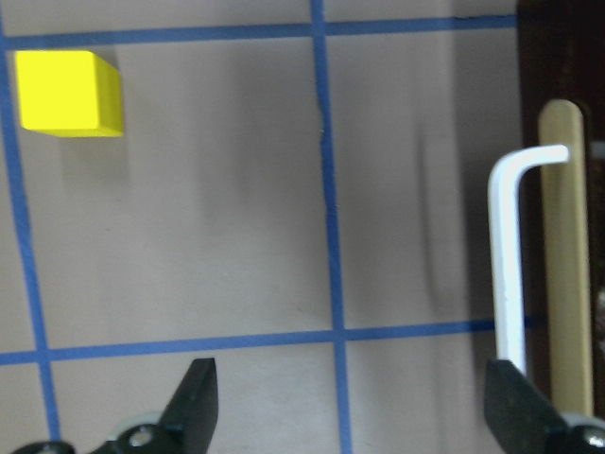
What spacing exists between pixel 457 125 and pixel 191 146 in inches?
8.26

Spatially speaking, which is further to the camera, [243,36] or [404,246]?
[404,246]

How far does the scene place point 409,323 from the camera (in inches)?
14.66

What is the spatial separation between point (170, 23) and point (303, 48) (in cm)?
10.1

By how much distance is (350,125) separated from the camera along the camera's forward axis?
34.7 centimetres

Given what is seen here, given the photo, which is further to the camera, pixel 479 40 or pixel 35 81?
pixel 479 40

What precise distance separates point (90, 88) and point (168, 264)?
14.1cm

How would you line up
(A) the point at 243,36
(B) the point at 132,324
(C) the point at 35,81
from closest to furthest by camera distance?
(C) the point at 35,81, (A) the point at 243,36, (B) the point at 132,324

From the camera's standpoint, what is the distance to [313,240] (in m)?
0.36

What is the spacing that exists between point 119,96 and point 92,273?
0.458 ft

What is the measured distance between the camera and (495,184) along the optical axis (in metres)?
0.25

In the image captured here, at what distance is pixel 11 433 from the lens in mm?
368

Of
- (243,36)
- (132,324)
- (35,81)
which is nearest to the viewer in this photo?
(35,81)

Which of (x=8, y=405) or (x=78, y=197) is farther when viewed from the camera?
(x=8, y=405)

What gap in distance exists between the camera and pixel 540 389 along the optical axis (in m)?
0.38

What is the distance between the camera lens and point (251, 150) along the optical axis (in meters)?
0.34

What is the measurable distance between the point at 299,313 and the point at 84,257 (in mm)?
175

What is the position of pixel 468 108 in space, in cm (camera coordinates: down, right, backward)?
(-9.4, 12.6, -35.2)

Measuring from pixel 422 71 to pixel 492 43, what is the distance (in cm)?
6.0

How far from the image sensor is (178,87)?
0.33 meters

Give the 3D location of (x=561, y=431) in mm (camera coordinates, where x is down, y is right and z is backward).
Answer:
(48, 59, -103)

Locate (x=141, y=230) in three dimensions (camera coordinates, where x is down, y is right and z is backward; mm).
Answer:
(3, -132, -346)

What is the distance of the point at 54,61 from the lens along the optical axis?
0.29 meters
